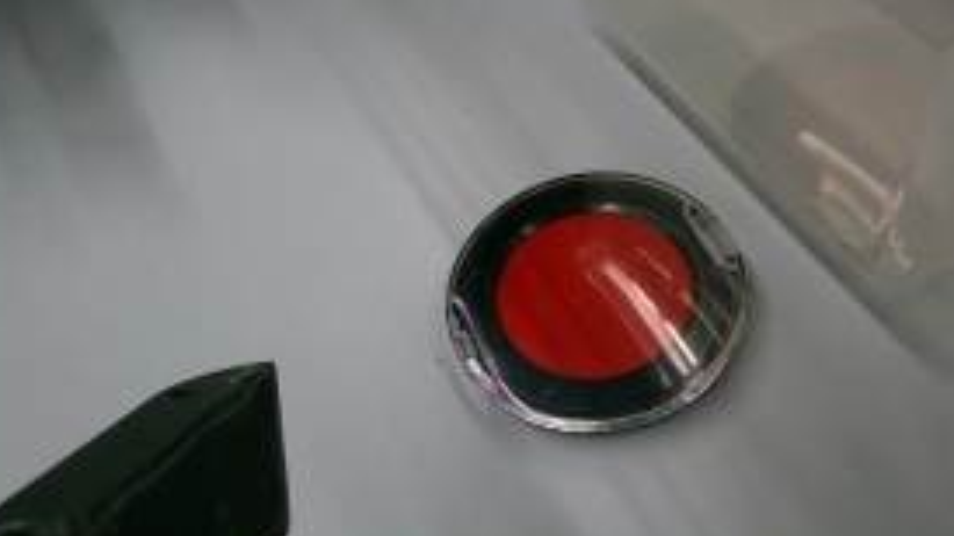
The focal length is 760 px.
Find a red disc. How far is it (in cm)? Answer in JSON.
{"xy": [597, 290], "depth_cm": 15.7}
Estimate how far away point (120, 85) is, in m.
0.22
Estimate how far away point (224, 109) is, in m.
0.21
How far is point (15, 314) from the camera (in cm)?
17.9
